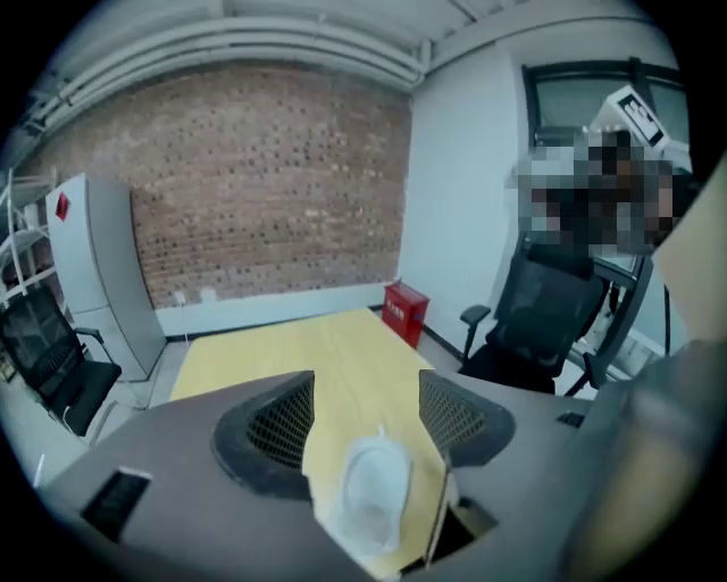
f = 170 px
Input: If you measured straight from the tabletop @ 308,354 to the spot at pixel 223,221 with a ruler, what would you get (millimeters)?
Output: approx. 1369 mm
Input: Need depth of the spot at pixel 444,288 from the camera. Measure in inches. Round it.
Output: approx. 58 in
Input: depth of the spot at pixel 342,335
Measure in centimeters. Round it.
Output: approx. 47 cm
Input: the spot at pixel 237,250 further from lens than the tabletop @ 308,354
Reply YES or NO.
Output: YES
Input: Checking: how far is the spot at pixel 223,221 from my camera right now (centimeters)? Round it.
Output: approx. 106 cm
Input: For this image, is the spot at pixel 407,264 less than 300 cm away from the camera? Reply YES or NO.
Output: YES
